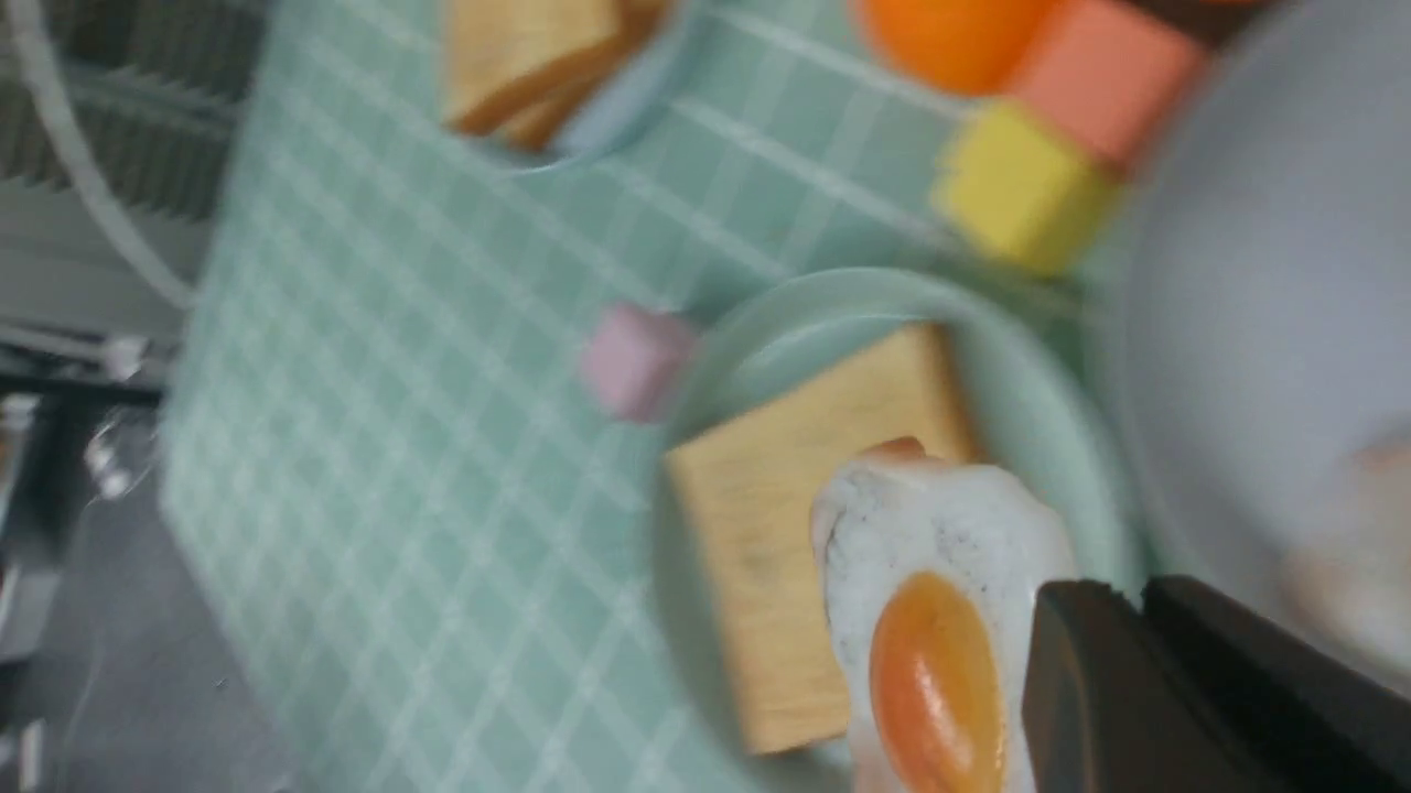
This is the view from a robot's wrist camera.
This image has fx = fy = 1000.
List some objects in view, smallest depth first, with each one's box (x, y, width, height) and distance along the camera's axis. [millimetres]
pink block: [1011, 0, 198, 173]; 268 mm
yellow block: [933, 99, 186, 179]; 280 mm
light green plate: [653, 269, 491, 522]; 303 mm
bread slice: [666, 324, 315, 429]; 356 mm
pink block: [580, 303, 116, 120]; 381 mm
light blue bowl: [467, 0, 239, 173]; 429 mm

